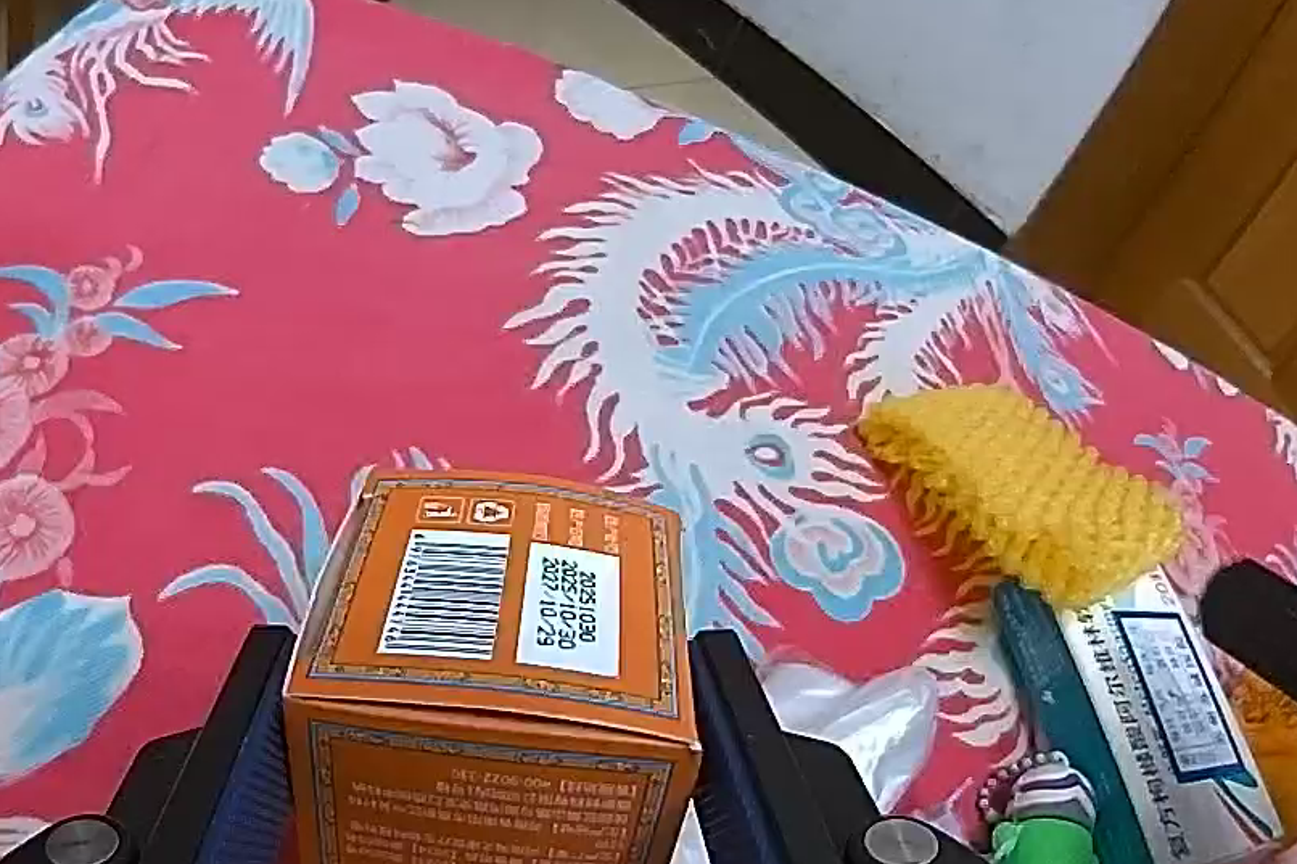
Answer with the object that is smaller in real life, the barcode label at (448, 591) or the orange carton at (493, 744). barcode label
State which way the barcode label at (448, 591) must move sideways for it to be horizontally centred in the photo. right
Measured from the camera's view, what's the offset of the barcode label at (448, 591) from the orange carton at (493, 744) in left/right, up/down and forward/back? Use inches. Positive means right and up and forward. -0.2, 0.5, 0.5
